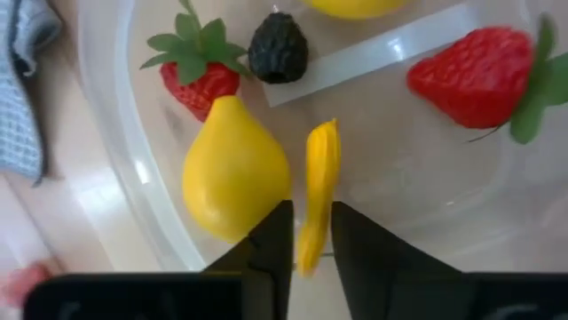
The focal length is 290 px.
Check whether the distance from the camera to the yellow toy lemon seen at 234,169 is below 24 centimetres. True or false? True.
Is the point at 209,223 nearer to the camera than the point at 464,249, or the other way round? The point at 209,223.
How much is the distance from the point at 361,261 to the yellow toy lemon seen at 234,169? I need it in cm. About 6.1 centimetres.
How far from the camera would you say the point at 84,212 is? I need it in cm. About 18.9 centimetres.
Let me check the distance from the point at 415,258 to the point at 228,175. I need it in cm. About 7.3 centimetres.
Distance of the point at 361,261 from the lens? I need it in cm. About 7.2 centimetres.
